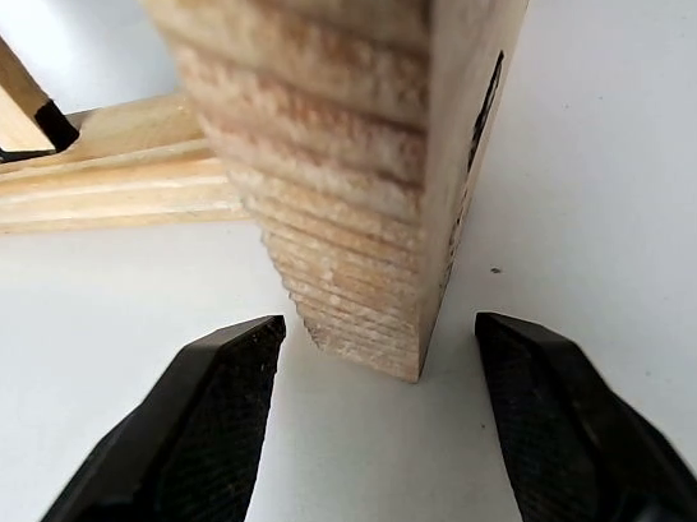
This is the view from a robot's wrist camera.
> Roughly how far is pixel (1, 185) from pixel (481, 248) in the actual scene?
0.168 meters
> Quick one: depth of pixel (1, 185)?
0.147 meters
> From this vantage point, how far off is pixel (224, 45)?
0.047 meters
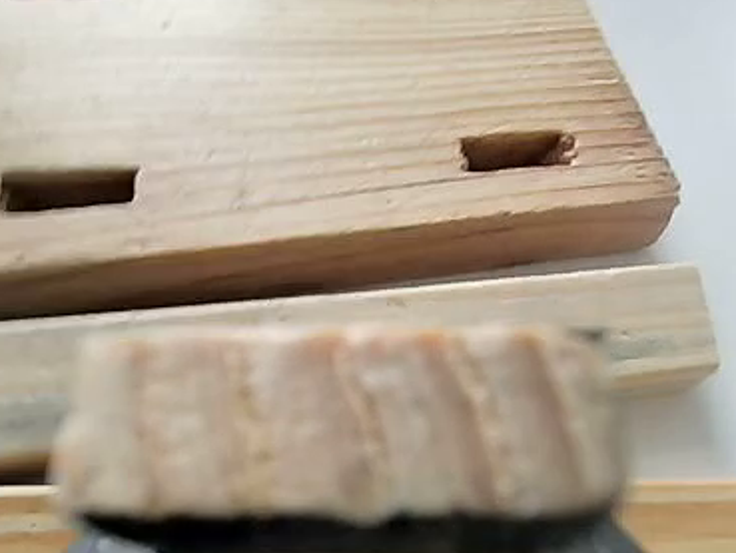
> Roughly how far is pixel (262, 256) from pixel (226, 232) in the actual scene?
0.010 meters
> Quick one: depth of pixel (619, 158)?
0.181 meters
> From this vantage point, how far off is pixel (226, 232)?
0.154 meters
